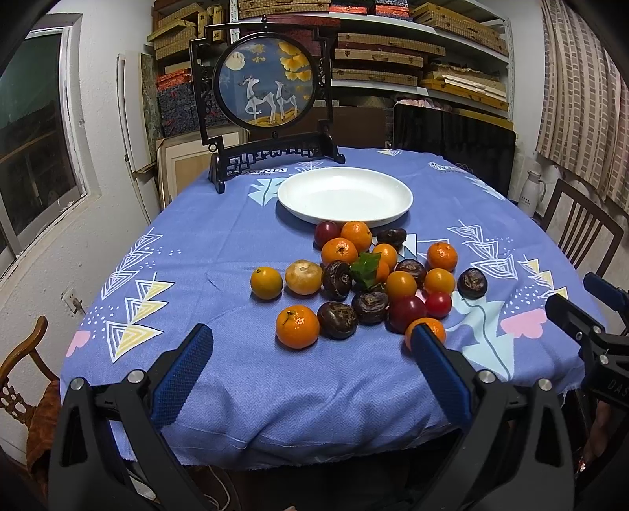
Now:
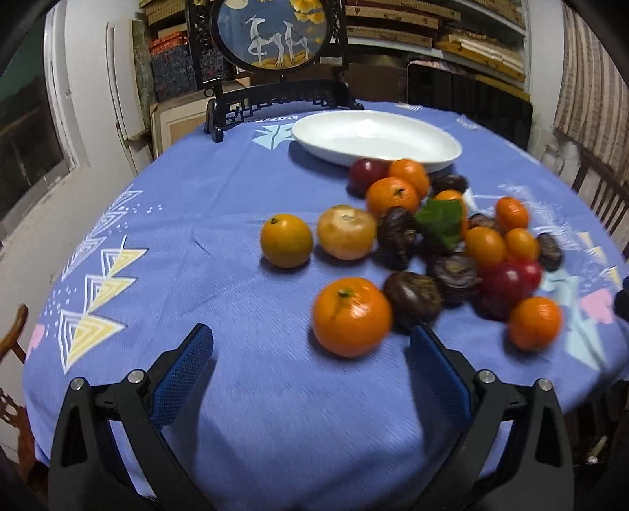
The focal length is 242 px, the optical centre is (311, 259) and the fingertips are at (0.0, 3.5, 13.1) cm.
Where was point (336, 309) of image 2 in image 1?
[285, 320]
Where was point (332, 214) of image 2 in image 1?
[294, 266]
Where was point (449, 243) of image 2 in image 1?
[367, 284]
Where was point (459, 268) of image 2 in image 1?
[373, 300]
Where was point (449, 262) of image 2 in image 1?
[368, 296]
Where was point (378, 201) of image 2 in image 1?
[327, 256]
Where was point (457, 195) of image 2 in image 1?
[389, 247]
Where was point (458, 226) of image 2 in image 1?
[373, 273]
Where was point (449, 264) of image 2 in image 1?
[368, 297]
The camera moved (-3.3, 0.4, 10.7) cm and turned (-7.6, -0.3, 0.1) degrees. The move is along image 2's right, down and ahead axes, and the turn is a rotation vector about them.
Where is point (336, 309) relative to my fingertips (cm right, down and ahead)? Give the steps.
In image 1: (285, 320)
Lens distortion: small
With the camera's turn undone = (285, 320) rotated by (7.6, 0.3, -0.1) degrees = (287, 287)
Parallax in x = 287 - 336 = -49 px
Pixels from centre = 287 - 311 = -24 px
Depth = (focal length * move right - pixels from centre * move ahead) / parallax = (242 * (-3.3) - (-24) * 10.7) / (-49) = (-798.6 - (-256.8)) / (-49) = -541.8 / (-49) = 11.1 cm
Right of the camera = (x - centre x) * depth / focal length = (336 - 311) * 11.1 / 242 = 1.1 cm
Down from the camera = (y - centre y) * depth / focal length = (309 - 259) * 11.1 / 242 = 2.3 cm
From the fingertips = (right, down, depth) - fingertips = (1.1, 2.3, 11.1) - (0.0, 3.5, 13.1) = (1.1, -1.2, -2.0) cm
Between the fingers? maybe
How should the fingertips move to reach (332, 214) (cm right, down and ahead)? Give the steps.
In image 1: (294, 266)
Lens distortion: small
With the camera's turn undone = (294, 266) rotated by (7.6, 0.3, -0.1) degrees = (295, 234)
Parallax in x = 295 - 332 = -37 px
Pixels from centre = 295 - 311 = -16 px
Depth = (focal length * move right - pixels from centre * move ahead) / parallax = (242 * (-3.3) - (-16) * 10.7) / (-37) = (-798.6 - (-171.2)) / (-37) = -627.4 / (-37) = 17.0 cm
Right of the camera = (x - centre x) * depth / focal length = (332 - 311) * 17.0 / 242 = 1.5 cm
Down from the camera = (y - centre y) * depth / focal length = (214 - 259) * 17.0 / 242 = -3.2 cm
From the fingertips = (right, down, depth) - fingertips = (1.5, -3.2, 17.0) - (0.0, 3.5, 13.1) = (1.5, -6.7, 3.9) cm
Between the fingers? no
